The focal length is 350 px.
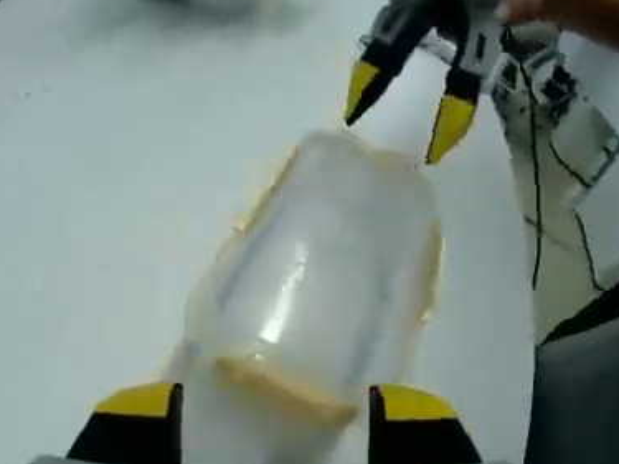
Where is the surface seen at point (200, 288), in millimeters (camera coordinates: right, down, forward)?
(-72, 38, 223)

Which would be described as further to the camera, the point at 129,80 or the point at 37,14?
the point at 37,14

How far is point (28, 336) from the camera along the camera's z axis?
0.160 meters

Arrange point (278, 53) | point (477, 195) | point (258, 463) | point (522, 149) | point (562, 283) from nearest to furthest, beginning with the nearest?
point (258, 463)
point (477, 195)
point (278, 53)
point (562, 283)
point (522, 149)

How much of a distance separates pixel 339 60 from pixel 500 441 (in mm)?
551

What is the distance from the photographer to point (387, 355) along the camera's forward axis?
0.233 meters

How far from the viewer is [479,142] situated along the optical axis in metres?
0.492

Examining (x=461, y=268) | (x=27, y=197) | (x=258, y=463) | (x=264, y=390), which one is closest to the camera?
(x=258, y=463)

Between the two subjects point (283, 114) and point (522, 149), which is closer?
point (283, 114)

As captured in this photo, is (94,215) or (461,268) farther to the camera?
(461,268)

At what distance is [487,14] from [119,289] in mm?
321

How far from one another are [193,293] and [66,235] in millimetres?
108

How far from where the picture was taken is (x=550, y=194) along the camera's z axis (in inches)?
92.20

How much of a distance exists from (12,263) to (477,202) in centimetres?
46.7

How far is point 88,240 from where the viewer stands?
0.705ft

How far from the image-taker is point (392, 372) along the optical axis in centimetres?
22.6

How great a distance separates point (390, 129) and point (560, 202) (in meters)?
2.743

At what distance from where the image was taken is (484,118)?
1.886ft

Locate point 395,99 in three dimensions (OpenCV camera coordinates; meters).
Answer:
(0.131, -0.194, 0.483)

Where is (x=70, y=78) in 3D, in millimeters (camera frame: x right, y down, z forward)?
(-288, -188, 321)

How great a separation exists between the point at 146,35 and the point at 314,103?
11.33 inches

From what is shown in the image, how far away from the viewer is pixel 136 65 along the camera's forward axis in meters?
0.367

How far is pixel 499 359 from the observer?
0.849 ft
